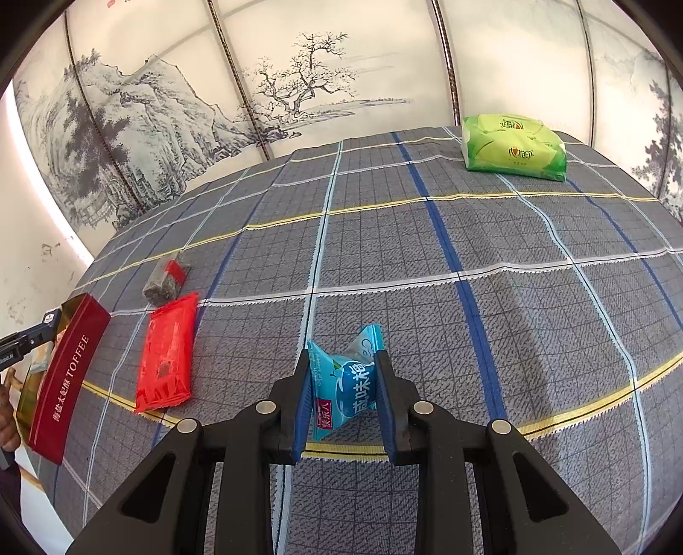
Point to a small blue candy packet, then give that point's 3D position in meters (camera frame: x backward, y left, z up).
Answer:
(344, 387), at (-0.101, -0.001, -0.039)

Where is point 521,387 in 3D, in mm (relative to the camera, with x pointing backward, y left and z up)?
(-105, -92, -50)

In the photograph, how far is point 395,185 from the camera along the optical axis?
0.28m

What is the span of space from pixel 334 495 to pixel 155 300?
24.1 cm

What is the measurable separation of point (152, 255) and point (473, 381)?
441 mm

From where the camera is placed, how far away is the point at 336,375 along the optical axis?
3.96 inches

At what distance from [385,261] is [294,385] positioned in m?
0.13

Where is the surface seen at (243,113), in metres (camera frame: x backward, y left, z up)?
(-0.521, 0.249, 0.446)

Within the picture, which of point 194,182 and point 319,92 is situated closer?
point 319,92

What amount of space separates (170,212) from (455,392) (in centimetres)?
60.0

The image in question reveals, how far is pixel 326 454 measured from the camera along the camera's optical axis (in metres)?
0.11

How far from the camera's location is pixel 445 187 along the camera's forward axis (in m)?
0.25

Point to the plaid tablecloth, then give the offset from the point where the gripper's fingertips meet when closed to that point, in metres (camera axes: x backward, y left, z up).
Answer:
(470, 239), offset (-0.058, -0.100, 0.076)

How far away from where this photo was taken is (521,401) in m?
0.10

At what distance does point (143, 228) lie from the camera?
0.48 m

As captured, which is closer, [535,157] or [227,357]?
[227,357]

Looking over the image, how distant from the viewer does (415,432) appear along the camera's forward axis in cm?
6.8

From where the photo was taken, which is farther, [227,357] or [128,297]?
[128,297]

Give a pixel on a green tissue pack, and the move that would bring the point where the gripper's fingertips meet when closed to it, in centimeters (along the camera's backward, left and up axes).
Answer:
(515, 147), offset (-8.9, -19.5, 19.7)

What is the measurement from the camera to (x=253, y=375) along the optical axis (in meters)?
0.15
